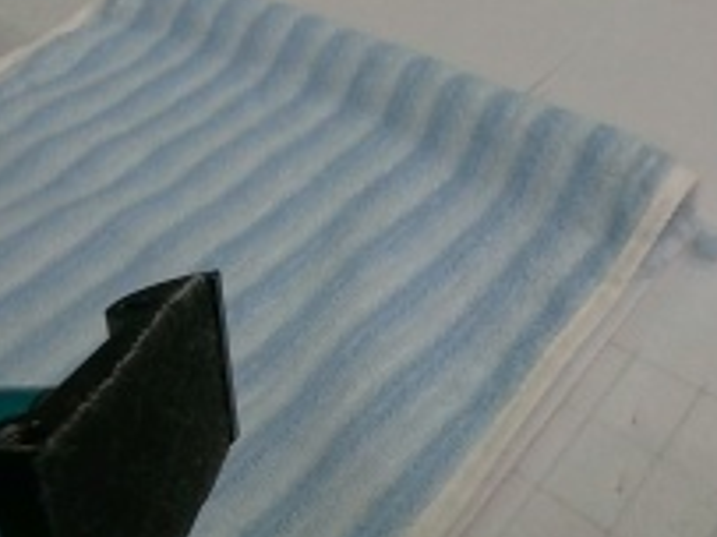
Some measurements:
Query: How far is point (538,125) away from the towel at (241,263)? Measure in cm.
Result: The direct distance between point (538,125) and the towel at (241,263) works out to 10.4 cm.
Query: Check which of the towel at (241,263) and point (556,58) is farther from the camera.
Result: Of the towel at (241,263) and point (556,58), the one with the larger depth is point (556,58).
Query: For this image, determine the depth of point (559,386). Measure in cm.
Result: Point (559,386) sits 19.7 cm from the camera.
Query: Hey, which is nearer the camera, point (623,439) or point (538,125)?
Result: The nearer to the camera, of point (623,439) and point (538,125), is point (623,439).
Query: From the camera, how far is point (61,266)? Measure in cm.
Result: Relative to the camera, point (61,266) sits at a depth of 24.9 cm.
Query: At what distance from the camera does point (559,114) appear? Measure in cm.
Result: Point (559,114) appears at a camera distance of 24.3 cm.
